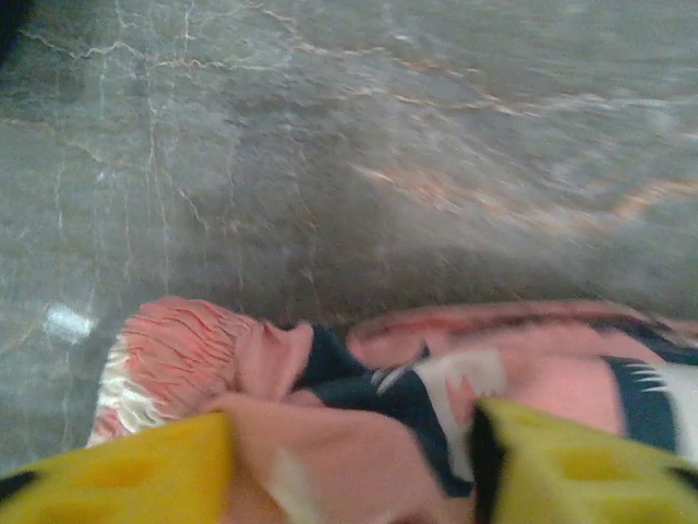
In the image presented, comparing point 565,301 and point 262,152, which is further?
point 565,301

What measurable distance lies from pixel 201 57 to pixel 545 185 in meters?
0.111

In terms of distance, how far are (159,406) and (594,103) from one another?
5.87 inches

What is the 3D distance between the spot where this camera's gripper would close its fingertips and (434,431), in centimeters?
1.8

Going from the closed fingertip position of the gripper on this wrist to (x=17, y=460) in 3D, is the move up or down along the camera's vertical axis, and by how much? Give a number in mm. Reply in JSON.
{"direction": "down", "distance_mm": 32}

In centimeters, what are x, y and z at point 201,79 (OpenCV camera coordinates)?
(-3.9, -5.0, 11.6)

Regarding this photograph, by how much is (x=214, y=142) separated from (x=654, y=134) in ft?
0.459

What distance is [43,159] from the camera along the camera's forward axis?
0.116 m

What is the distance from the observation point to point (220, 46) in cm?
11.4

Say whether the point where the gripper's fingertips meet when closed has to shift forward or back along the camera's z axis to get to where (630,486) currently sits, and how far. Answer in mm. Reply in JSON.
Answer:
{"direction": "back", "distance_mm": 35}

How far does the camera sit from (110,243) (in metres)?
0.126

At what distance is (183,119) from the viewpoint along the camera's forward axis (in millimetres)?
118

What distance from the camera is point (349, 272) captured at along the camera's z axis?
0.456 feet

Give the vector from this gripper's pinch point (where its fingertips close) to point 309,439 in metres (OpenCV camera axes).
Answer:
(-0.008, -0.001, -0.011)

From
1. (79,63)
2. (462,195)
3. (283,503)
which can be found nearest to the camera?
(283,503)

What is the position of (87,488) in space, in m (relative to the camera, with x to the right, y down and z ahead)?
(-0.038, 0.034, 0.063)

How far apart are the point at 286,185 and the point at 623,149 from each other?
4.33 inches

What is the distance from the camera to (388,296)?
0.472 ft

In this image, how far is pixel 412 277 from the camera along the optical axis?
14.3 centimetres

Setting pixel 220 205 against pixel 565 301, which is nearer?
pixel 220 205

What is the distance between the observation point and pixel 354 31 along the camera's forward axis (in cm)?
11.7

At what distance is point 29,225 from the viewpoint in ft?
0.397

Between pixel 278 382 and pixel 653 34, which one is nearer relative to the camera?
pixel 278 382

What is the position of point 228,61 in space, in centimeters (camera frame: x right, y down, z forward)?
(-3.1, -5.4, 11.5)

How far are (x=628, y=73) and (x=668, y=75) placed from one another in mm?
14

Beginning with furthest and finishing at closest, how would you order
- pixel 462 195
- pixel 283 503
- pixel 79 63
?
pixel 462 195 > pixel 79 63 > pixel 283 503

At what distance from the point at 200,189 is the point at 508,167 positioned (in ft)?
0.312
